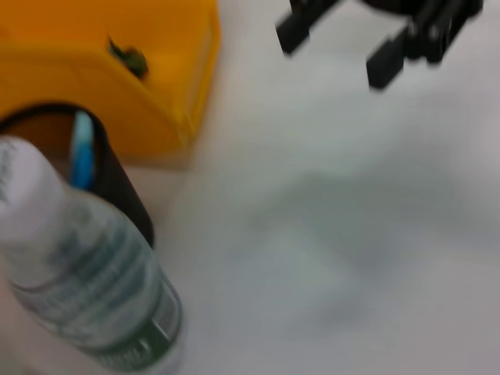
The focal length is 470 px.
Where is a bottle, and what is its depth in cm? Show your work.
Location: (87, 273)
Edge pixels: (33, 316), (115, 207)
Size in the image = sqrt((115 - 33)^2 + (316 - 207)^2) = 136 px
Real size: about 5.5 cm
Depth = focal length * real size / size in the image = 470 * 5.5 / 136 = 19.0 cm
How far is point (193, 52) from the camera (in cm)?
34.2
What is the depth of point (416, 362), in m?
0.272
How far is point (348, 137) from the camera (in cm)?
35.8
